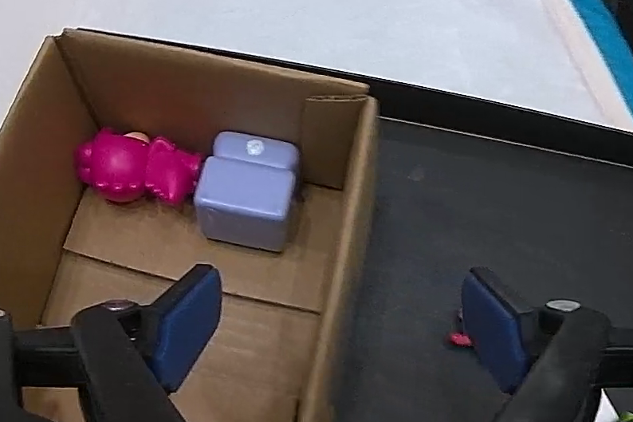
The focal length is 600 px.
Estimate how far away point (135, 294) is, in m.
0.274
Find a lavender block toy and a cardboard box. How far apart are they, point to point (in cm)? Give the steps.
Lavender block toy: at (249, 174), depth ≈ 26.4 cm
Cardboard box: at (41, 250), depth ≈ 25.4 cm
Difference in the image plane ≈ 10.8 cm
Depth difference = 26.4 - 25.4 = 1.0 cm
Total distance = √(difference in the image plane² + depth difference²) = √(10.8² + 1.0²) = 10.8 cm
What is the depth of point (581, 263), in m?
0.301
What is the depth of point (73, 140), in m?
0.269
